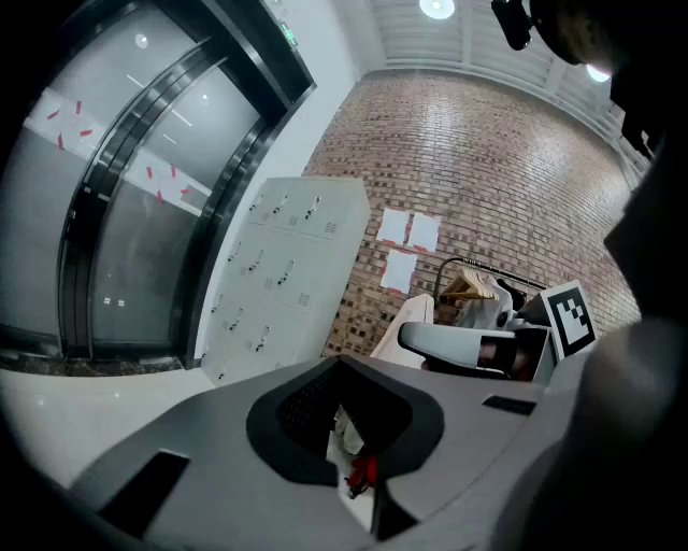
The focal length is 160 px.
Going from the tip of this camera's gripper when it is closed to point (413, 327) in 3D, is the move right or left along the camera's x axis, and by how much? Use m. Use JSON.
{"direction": "right", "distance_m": 0.053}

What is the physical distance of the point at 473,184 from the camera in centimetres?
113.5

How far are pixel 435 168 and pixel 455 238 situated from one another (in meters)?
0.744

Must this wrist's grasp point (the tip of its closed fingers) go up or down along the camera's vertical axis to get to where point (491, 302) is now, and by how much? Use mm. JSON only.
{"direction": "down", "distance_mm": 118}

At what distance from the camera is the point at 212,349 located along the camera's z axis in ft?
3.512

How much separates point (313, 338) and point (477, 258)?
1344mm

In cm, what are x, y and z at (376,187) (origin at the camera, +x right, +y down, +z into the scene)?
(32.7, -78.8, 139.6)

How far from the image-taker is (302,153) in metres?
1.630

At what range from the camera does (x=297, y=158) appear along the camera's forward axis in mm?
1590

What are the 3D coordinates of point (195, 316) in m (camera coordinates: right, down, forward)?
(-1.178, 0.362, 1.014)

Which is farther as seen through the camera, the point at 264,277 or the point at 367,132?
the point at 367,132

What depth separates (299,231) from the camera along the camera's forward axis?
101.8 centimetres

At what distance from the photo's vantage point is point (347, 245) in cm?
107.8

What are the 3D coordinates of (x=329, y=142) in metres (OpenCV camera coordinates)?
(-0.157, -1.652, 1.741)

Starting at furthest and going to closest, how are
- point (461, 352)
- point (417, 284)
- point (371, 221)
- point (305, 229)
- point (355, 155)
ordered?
point (355, 155) → point (371, 221) → point (417, 284) → point (305, 229) → point (461, 352)

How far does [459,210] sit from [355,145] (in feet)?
4.413

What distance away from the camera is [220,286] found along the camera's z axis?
115.9 cm

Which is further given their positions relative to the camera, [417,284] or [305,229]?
[417,284]

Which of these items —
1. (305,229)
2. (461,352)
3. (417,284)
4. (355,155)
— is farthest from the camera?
(355,155)

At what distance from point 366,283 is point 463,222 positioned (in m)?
0.960

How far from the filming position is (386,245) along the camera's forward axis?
126.0 cm

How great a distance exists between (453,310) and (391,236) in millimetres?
735

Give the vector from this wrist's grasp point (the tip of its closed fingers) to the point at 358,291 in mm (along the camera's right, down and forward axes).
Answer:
(123, 96, 1144)

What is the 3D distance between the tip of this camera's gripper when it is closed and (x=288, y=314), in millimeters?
895

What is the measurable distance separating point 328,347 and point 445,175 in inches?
72.73

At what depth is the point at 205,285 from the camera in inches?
41.91

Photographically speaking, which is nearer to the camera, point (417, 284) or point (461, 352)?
point (461, 352)
